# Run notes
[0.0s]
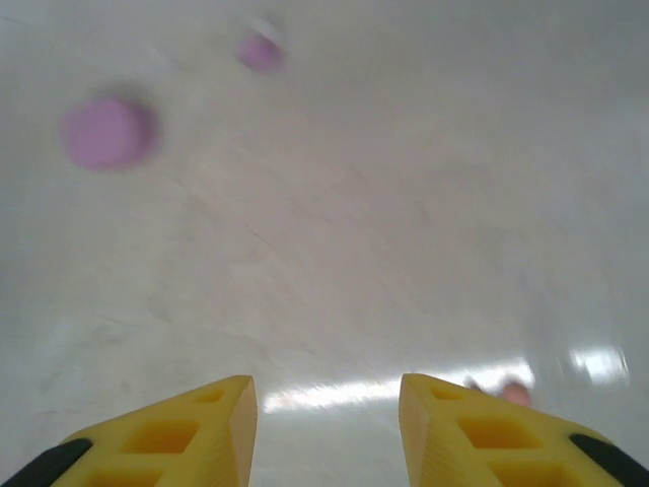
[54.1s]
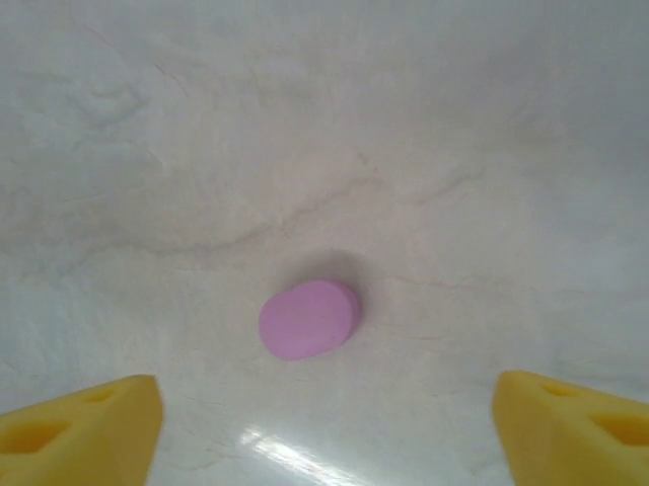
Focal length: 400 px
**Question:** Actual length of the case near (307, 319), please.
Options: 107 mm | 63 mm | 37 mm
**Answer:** 63 mm

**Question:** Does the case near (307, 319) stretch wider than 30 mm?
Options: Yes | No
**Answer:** Yes

